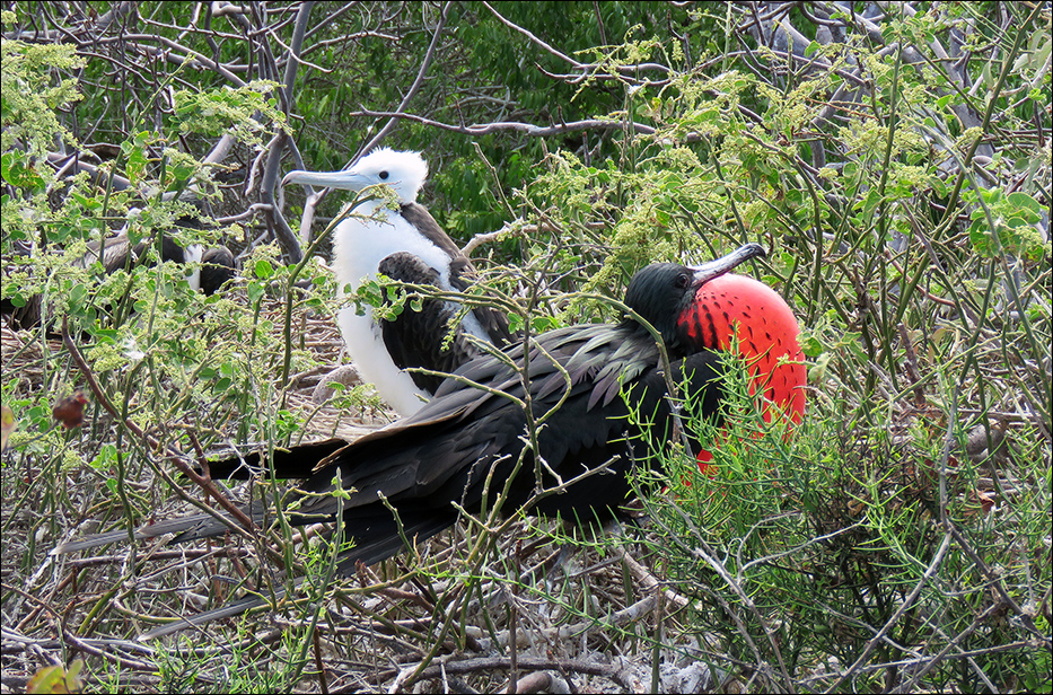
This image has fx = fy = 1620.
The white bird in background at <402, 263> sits 1761mm from the camera.
